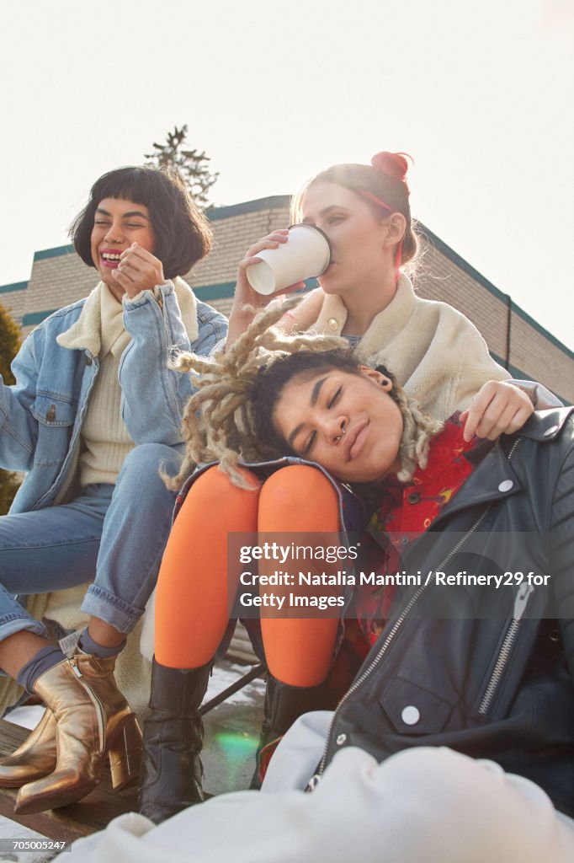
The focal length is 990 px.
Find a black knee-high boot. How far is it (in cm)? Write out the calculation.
Location: (173, 742)
Edge pixels: (165, 820), (180, 670)
Size in the image = √((180 − 165)² + (820 − 670)²) = 151 px
Real size ≈ 20.2 cm
Distance from the camera = focal length × real size / size in the image = 990 × 20.2 / 151 = 132.4 cm
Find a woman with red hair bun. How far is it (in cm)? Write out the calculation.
Location: (305, 490)
Edge pixels: (150, 816), (403, 158)
Size in the image = √((403 − 150)² + (816 − 158)²) = 705 px
Real size ≈ 96.6 cm
Distance from the camera = focal length × real size / size in the image = 990 × 96.6 / 705 = 135.7 cm
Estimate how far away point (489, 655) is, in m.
1.156
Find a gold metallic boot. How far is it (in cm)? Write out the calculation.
Location: (83, 732)
Edge pixels: (66, 805), (99, 658)
Size in the image = √((99 − 66)² + (805 − 658)²) = 151 px
Real size ≈ 22.2 cm
Distance from the camera = focal length × real size / size in the image = 990 × 22.2 / 151 = 145.5 cm
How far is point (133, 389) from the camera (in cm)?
170.6
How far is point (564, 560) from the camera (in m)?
1.171
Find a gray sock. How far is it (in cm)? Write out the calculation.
Location: (39, 667)
Edge pixels: (20, 684), (59, 647)
Size in the image = √((59 − 20)² + (684 − 647)²) = 54 px
Real size ≈ 8.4 cm
Distance from the camera = focal length × real size / size in the image = 990 × 8.4 / 54 = 154.0 cm
